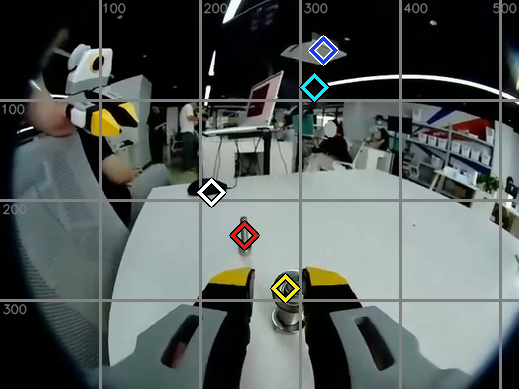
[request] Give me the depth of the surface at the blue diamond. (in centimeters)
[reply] 213.9cm
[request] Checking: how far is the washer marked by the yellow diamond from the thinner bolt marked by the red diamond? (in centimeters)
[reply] 12.6cm
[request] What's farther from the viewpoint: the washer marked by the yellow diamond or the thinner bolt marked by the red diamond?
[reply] The thinner bolt
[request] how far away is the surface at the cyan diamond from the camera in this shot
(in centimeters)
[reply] 179.4cm
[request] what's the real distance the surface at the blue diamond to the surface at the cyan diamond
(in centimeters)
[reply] 131.7cm
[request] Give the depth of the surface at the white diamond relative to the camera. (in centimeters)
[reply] 43.5cm
